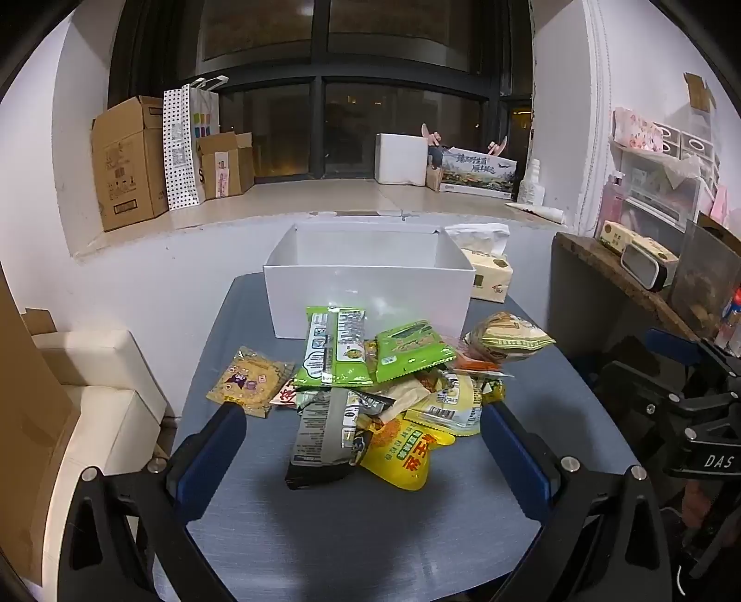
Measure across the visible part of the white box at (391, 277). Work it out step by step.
True size ~ 28.0 cm
Opposite edges: (265, 278), (474, 277)
Size in pixels = sqrt((474 - 265)**2 + (278 - 277)**2) = 209 px
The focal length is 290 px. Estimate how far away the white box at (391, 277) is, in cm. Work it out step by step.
Depth = focal length * true size / size in pixels = 290 * 28.0 / 209 = 38.9 cm
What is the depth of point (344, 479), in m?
0.246
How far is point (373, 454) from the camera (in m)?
0.259
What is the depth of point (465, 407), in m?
0.261
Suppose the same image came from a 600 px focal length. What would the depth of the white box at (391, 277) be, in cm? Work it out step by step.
Depth = focal length * true size / size in pixels = 600 * 28.0 / 209 = 80.4 cm
